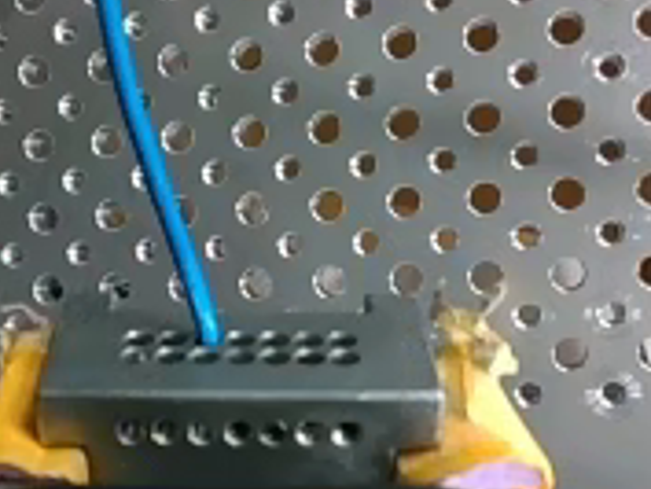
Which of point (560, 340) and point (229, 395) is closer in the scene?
point (229, 395)

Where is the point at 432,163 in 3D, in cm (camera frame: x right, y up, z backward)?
(2.7, 2.0, -28.4)

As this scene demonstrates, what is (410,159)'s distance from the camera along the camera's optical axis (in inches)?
11.21

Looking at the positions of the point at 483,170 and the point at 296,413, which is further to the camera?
the point at 483,170

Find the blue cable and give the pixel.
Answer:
(137, 130)

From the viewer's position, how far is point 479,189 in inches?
11.22

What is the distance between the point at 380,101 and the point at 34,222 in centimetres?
10.2

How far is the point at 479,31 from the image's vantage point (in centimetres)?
28.4

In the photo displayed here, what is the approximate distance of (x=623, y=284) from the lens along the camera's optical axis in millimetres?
278

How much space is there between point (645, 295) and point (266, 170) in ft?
0.33

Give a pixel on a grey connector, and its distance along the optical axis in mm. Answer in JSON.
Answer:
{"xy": [233, 395], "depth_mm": 121}

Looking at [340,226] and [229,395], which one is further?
[340,226]

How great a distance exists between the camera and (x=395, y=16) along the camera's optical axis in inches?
11.17

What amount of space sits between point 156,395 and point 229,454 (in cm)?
1.1

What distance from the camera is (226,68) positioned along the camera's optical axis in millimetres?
291

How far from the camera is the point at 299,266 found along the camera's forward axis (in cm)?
29.1

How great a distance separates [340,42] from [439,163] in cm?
4.0

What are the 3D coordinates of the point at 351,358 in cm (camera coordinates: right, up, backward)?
(0.3, -1.3, -12.7)

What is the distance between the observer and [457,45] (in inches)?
11.09
